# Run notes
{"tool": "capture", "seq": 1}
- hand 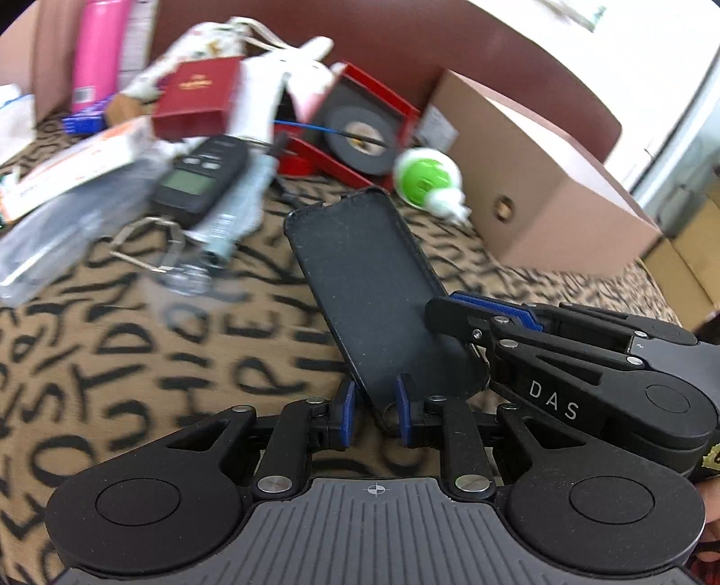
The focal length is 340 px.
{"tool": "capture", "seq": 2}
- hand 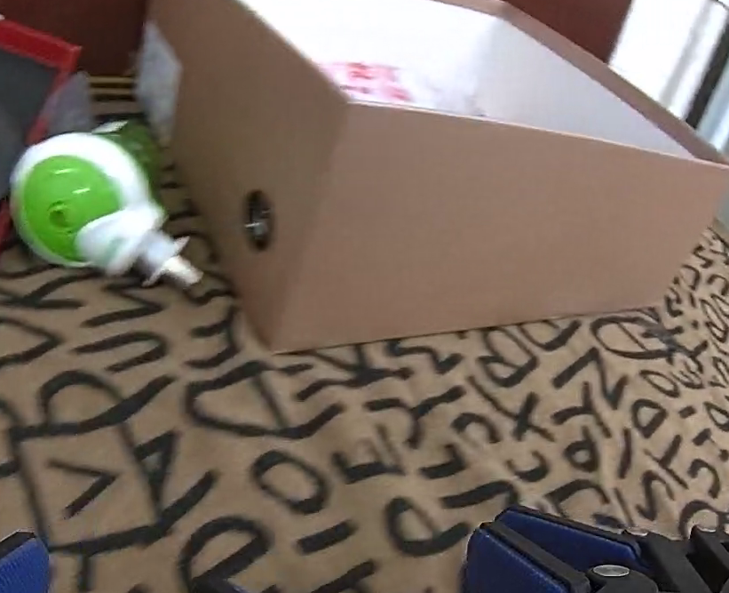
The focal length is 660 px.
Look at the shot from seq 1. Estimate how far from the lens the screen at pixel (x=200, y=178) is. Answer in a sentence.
From the lens, the screen at pixel (x=200, y=178) is about 19.3 centimeters away.
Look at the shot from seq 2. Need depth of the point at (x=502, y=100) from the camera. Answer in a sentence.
The point at (x=502, y=100) lies at roughly 55.2 centimeters from the camera.
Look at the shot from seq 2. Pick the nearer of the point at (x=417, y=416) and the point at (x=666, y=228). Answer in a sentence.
Between the point at (x=417, y=416) and the point at (x=666, y=228), the one more in the foreground is the point at (x=417, y=416).
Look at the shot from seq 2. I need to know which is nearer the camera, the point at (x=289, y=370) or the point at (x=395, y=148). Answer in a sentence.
Looking at the point at (x=289, y=370) and the point at (x=395, y=148), what sits nearer the lens is the point at (x=395, y=148).
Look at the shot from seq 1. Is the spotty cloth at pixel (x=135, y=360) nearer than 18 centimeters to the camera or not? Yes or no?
yes
